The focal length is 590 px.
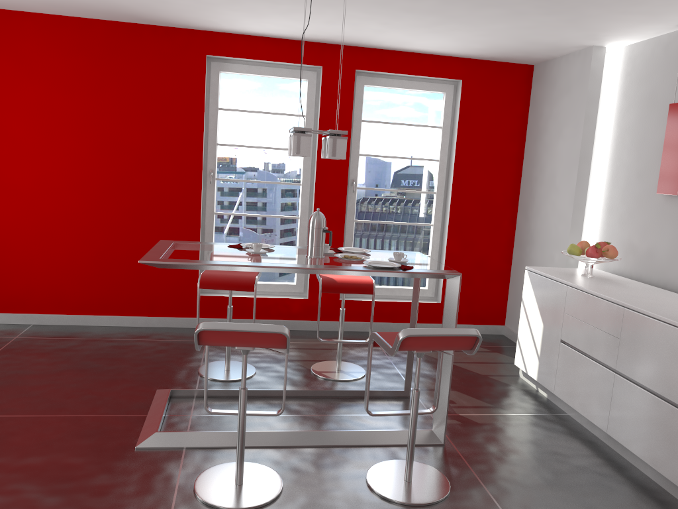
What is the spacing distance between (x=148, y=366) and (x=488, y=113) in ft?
12.2

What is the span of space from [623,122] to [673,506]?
9.25ft

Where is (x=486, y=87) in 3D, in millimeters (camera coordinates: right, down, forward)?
(1374, -1546, 5453)

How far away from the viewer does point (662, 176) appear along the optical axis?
13.0 feet

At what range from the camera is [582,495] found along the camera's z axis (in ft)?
9.59

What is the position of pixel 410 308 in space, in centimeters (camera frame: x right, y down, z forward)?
(69, 52, 566)

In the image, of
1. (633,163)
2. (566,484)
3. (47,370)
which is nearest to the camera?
(566,484)

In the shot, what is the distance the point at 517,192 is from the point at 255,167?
2.51 metres

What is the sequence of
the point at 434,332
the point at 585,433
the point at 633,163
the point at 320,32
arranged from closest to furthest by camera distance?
the point at 434,332, the point at 585,433, the point at 633,163, the point at 320,32

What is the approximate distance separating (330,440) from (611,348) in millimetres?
1720

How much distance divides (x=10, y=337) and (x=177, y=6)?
2.91 meters

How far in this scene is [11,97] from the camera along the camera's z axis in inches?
190

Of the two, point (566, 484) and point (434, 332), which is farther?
point (566, 484)

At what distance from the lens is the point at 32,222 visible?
500cm

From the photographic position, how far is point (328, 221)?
540cm

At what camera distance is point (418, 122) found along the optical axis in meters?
5.53

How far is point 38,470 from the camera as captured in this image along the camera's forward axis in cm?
281

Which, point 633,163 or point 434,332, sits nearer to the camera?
point 434,332

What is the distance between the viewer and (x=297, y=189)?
5441 mm

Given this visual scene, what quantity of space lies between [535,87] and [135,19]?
11.7 feet

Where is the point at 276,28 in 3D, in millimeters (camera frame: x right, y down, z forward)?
(-505, -1821, 4742)

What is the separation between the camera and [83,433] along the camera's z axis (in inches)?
126

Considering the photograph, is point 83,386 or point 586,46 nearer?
point 83,386
